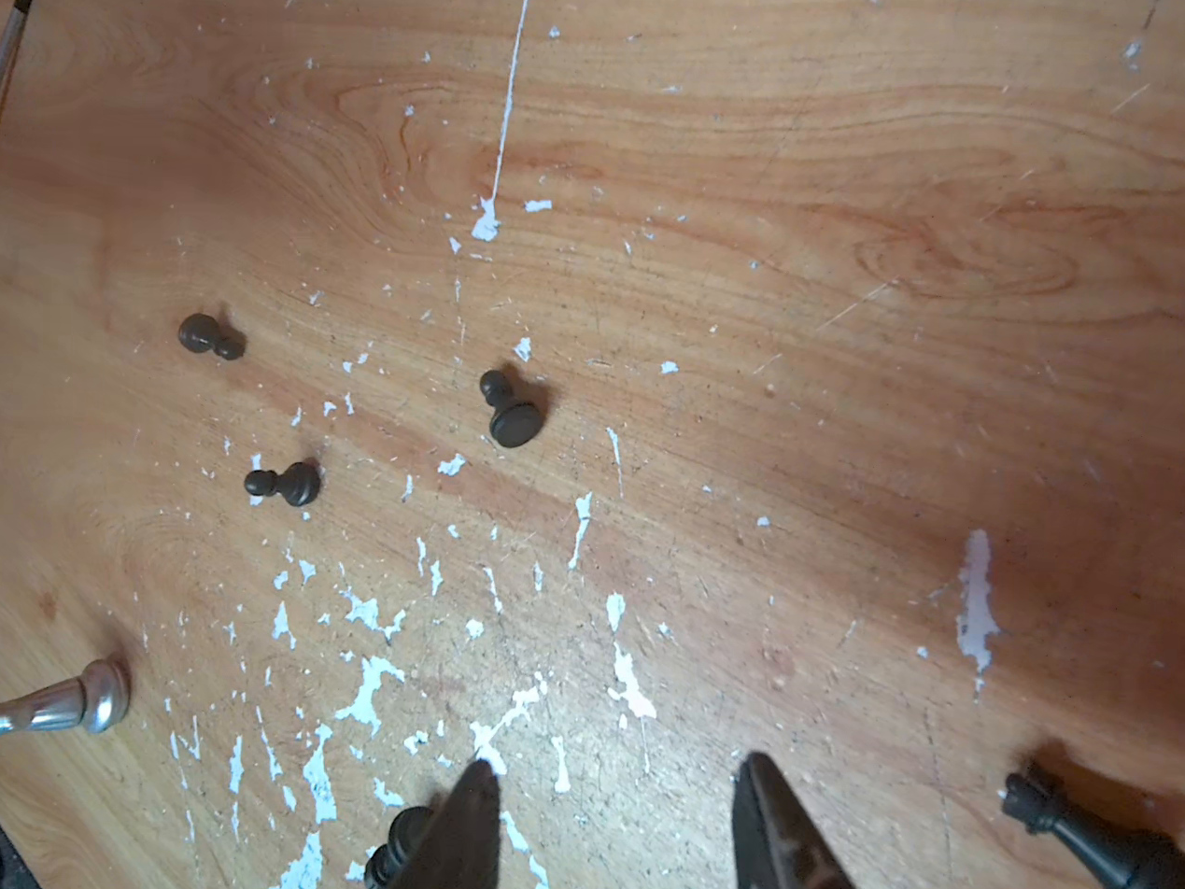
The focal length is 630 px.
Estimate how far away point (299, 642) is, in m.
0.240
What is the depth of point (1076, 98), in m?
0.139
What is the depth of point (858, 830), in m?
0.149
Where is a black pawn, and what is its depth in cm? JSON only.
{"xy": [513, 414], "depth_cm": 18.7}
